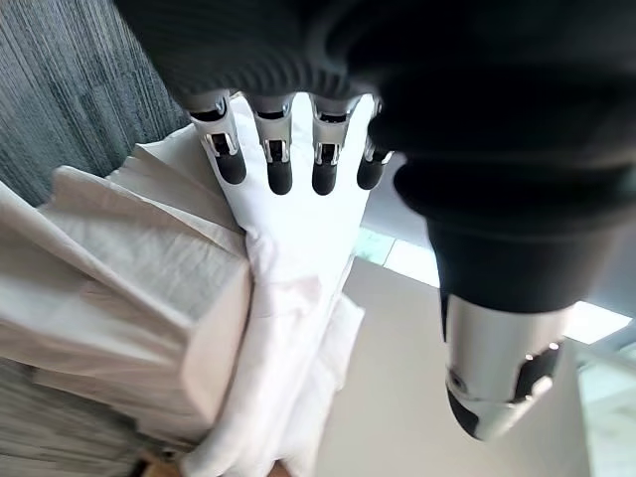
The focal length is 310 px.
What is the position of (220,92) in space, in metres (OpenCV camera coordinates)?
(-0.029, -0.045, 0.086)

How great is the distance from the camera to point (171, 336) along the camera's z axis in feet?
1.132

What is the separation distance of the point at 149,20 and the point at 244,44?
0.76 inches

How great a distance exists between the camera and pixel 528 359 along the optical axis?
69 millimetres

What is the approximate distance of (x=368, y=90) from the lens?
65 millimetres

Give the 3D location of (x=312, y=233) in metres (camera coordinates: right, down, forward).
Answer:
(-0.018, -0.034, 0.449)

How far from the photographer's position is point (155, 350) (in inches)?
13.38

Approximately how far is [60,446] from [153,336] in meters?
0.889

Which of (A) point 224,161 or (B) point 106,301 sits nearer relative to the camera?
(A) point 224,161

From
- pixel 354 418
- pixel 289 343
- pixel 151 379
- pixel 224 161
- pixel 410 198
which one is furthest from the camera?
pixel 354 418

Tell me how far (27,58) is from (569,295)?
2.613 ft

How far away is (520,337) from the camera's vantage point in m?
0.067

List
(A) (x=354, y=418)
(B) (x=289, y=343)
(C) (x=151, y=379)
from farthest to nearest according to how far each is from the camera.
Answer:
(A) (x=354, y=418), (B) (x=289, y=343), (C) (x=151, y=379)

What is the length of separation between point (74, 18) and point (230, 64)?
0.771 metres

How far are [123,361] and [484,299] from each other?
0.375 meters

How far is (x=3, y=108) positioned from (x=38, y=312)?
1.395 ft

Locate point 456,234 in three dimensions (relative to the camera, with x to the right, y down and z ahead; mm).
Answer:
(26, -4, 62)

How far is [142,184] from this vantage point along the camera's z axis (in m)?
0.464

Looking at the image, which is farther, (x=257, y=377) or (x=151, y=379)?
(x=257, y=377)

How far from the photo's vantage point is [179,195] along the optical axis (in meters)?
0.456

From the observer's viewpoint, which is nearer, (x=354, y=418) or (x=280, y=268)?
(x=280, y=268)

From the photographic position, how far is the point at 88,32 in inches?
23.58

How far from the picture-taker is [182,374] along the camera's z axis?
0.341 meters
